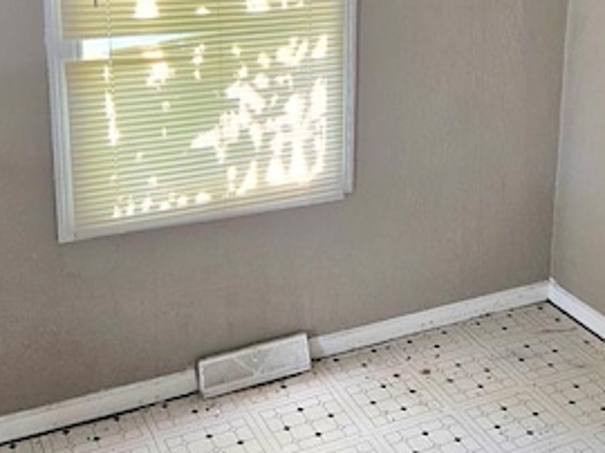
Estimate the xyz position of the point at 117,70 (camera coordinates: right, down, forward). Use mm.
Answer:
(-513, -441, 2741)

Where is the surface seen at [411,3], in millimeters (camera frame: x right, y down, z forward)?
(349, -725, 3024)

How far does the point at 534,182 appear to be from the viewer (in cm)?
350

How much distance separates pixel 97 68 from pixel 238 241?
716mm

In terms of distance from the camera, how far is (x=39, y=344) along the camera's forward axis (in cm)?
296

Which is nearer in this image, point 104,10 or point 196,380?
point 104,10

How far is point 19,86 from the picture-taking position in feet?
8.78

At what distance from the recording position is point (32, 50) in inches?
104

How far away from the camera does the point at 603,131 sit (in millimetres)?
3232

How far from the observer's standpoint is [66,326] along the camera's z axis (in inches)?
117

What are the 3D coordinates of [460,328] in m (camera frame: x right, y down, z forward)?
(0.59, 0.38, 3.54)

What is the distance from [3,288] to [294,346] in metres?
0.93

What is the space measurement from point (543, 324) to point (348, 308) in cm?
78

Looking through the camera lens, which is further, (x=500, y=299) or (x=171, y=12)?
(x=500, y=299)

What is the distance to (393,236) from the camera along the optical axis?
3327 mm

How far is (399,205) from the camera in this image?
3.29m

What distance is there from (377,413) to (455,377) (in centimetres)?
33

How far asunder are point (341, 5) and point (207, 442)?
137cm

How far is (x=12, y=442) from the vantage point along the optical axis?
3.01m

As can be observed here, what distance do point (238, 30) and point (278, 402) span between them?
3.88 feet
